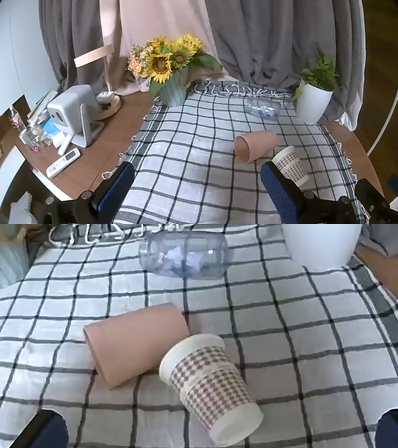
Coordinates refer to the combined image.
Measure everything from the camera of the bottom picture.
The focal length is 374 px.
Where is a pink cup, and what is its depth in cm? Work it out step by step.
Location: (138, 342)
Edge pixels: (129, 312), (149, 370)
Apparent size = sqrt((149 - 129)^2 + (370 - 312)^2) = 61 px
True size ≈ 6.6 cm
Distance = focal length * true size / apparent size = 374 * 6.6 / 61 = 40.5 cm
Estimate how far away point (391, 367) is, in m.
0.386
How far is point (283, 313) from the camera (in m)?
0.478
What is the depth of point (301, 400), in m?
0.368
